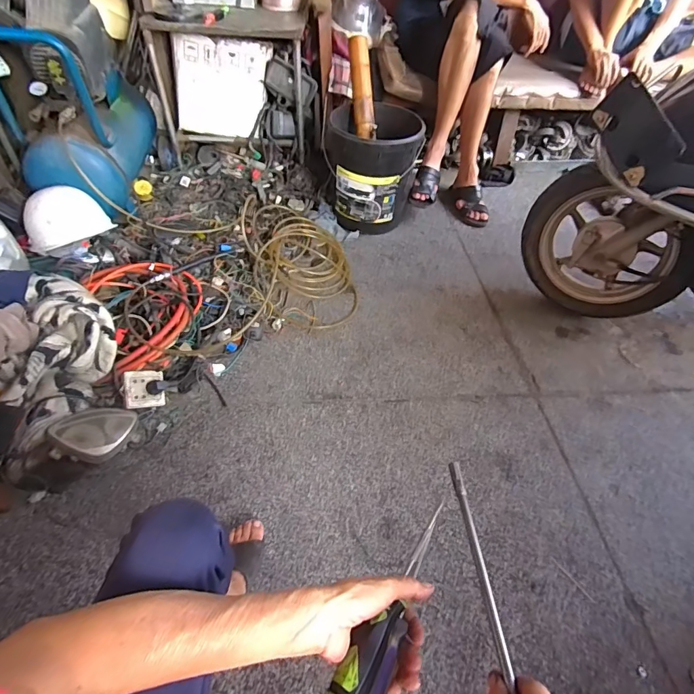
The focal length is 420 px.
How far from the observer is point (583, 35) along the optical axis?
1.700 meters

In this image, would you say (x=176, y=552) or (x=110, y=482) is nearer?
(x=176, y=552)

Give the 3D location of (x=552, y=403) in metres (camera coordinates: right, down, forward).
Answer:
(0.536, 0.147, 1.090)

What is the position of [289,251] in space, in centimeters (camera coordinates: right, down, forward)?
(-18.9, -31.4, 137.8)

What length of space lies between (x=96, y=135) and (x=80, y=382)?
749 mm

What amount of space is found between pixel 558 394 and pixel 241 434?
825 millimetres

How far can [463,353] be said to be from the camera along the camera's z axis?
1.176 m

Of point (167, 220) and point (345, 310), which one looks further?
point (167, 220)

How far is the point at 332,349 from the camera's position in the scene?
1.166 metres

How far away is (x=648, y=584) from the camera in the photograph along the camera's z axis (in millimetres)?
829

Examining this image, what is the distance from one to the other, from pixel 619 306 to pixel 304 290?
920 millimetres

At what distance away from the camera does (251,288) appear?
1.210 meters

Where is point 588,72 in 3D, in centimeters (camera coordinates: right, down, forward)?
(97.5, -110.6, 168.9)

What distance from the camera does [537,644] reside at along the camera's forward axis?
2.461 ft

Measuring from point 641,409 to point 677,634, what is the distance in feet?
1.672

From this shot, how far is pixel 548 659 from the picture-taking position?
0.738 m

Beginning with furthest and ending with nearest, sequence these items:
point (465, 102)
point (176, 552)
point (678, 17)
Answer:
1. point (678, 17)
2. point (465, 102)
3. point (176, 552)

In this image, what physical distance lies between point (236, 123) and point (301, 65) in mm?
323

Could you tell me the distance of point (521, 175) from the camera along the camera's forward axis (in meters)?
1.906

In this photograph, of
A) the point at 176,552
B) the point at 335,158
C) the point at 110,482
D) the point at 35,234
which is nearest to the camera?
the point at 176,552

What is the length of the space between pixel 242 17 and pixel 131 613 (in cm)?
169.2

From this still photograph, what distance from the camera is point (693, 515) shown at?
3.051 feet

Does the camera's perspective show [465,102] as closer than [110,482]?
No
